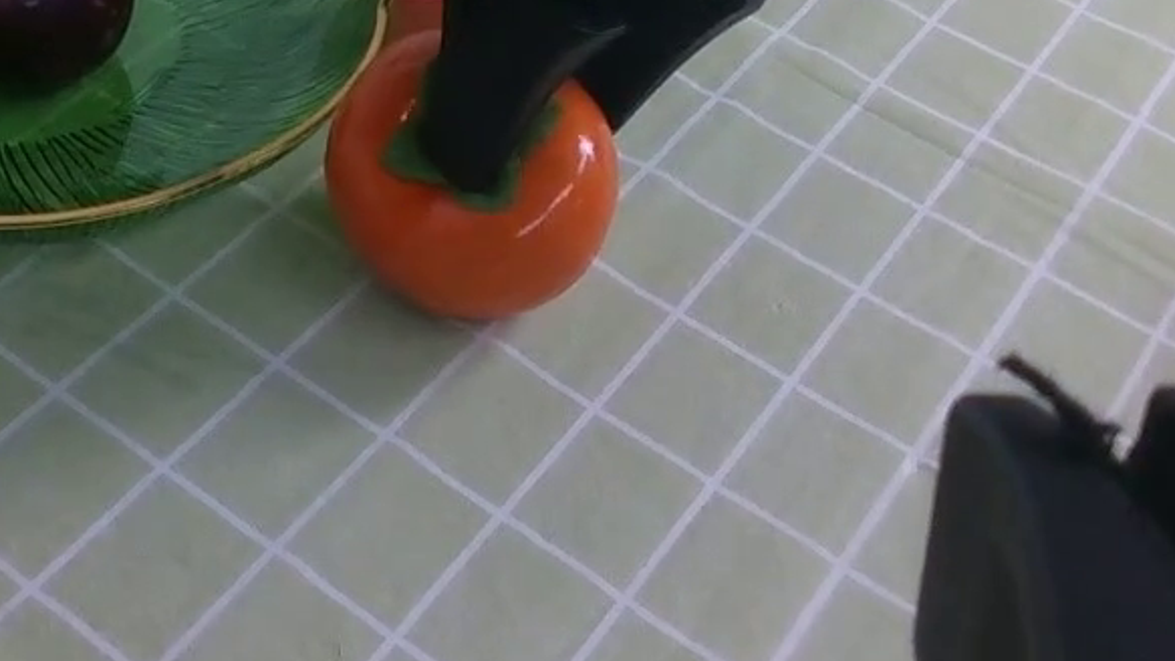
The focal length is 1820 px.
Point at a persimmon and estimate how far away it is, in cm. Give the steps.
Position in the image: (480, 256)
Endpoints: (329, 133), (605, 236)
Span in pixels = sqrt((605 - 329)**2 + (236 - 133)**2) = 295 px
Real span ~ 8.2 cm
Distance from the camera = focal length * real span / span in pixels = 1820 * 8.2 / 295 = 50.6 cm
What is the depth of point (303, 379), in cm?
49.9
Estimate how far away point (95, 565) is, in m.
0.456
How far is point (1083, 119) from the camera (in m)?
0.613
